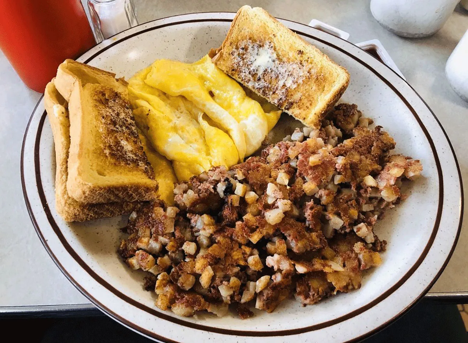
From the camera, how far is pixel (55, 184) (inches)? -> around 12.6in
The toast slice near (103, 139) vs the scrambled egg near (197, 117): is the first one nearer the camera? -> yes
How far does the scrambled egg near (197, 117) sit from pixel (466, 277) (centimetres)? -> around 23.4cm
